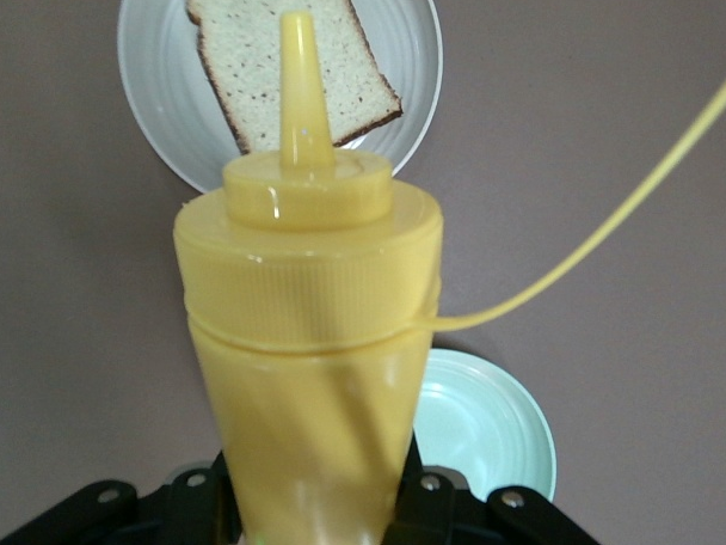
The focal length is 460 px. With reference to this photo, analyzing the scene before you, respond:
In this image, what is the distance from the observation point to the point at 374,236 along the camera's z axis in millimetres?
82

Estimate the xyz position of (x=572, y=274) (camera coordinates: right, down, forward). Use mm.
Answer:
(160, 1, 353)

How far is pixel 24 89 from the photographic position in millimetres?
292

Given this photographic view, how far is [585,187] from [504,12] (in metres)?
0.14

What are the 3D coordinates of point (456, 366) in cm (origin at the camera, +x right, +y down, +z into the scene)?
(6.7, 6.7, 33.2)

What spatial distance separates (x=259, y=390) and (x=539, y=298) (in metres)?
0.31

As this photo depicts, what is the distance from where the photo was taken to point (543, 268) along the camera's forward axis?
0.35 metres

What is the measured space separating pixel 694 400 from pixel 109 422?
17.95 inches

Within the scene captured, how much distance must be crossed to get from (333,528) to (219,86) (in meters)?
0.27

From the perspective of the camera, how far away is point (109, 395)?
0.32 metres

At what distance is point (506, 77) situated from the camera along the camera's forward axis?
12.98 inches

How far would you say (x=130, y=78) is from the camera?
0.917ft

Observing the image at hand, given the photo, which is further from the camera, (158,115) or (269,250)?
(158,115)

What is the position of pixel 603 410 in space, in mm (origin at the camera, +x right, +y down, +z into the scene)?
(193, 111, 369)

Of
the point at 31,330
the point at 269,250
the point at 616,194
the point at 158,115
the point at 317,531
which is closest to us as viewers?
the point at 269,250

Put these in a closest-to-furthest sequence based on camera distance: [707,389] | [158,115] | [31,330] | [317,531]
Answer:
1. [317,531]
2. [158,115]
3. [31,330]
4. [707,389]

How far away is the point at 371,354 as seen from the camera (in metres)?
0.09

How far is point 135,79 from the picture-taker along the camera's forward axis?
0.28 m

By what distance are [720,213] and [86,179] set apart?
0.47 m

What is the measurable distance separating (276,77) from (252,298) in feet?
0.83

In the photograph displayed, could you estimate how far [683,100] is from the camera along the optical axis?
1.141ft

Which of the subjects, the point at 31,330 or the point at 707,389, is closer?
the point at 31,330

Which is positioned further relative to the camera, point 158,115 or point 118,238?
point 118,238
